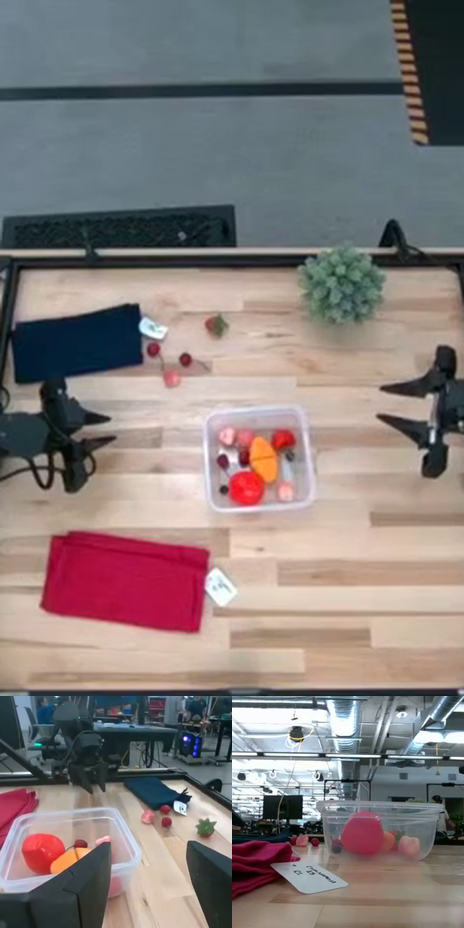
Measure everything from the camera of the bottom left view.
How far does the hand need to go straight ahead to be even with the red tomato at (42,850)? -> 6.3 in.
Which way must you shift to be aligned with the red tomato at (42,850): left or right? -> Left.
